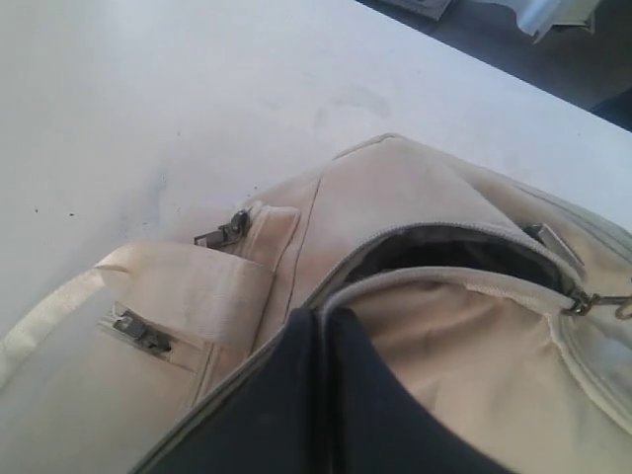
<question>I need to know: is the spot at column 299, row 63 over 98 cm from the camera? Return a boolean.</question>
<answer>false</answer>
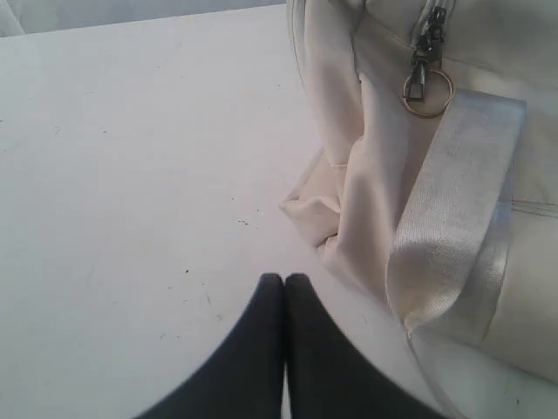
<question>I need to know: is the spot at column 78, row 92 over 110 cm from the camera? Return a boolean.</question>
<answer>false</answer>
